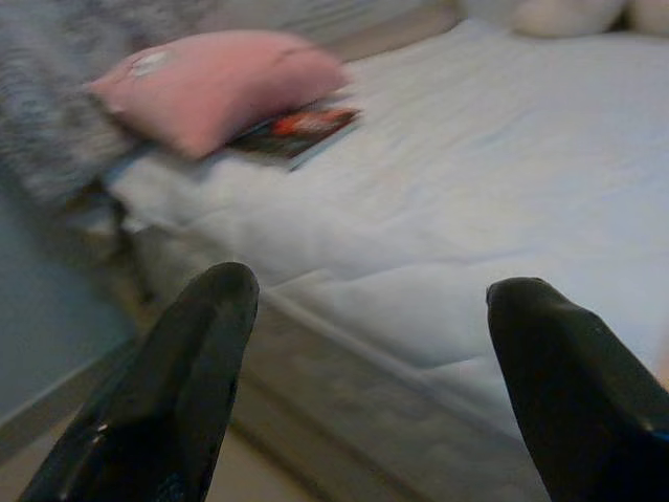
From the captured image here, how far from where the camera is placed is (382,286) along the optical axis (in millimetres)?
421

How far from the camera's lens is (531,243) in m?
0.391

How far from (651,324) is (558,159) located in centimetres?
27.7

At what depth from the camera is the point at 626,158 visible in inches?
19.68

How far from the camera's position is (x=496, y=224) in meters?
0.425

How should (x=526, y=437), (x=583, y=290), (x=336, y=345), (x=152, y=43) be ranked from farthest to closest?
(x=152, y=43)
(x=336, y=345)
(x=583, y=290)
(x=526, y=437)

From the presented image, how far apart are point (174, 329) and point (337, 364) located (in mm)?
404

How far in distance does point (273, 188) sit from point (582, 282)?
0.380 meters

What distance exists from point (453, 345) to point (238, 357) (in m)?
0.284

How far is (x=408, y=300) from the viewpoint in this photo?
392 mm

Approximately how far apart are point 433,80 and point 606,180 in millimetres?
517

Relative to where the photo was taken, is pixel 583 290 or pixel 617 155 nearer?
pixel 583 290

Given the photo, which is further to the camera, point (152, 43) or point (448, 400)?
point (152, 43)

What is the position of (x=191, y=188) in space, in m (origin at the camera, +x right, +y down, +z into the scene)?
(-0.216, -0.095, 0.645)

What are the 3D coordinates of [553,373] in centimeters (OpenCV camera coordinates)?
(3.7, 2.1, 7.2)

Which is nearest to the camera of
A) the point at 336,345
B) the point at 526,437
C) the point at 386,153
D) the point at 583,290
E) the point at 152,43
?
the point at 526,437

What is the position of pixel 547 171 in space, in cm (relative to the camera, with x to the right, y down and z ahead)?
(25.0, -9.4, 50.0)

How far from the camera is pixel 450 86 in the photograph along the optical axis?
2.765ft

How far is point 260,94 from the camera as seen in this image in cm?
70.0

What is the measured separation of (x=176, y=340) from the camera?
6.8 cm

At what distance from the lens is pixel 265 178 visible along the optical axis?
59.5 centimetres

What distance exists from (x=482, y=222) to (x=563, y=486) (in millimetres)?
386

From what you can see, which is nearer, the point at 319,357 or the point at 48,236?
the point at 319,357
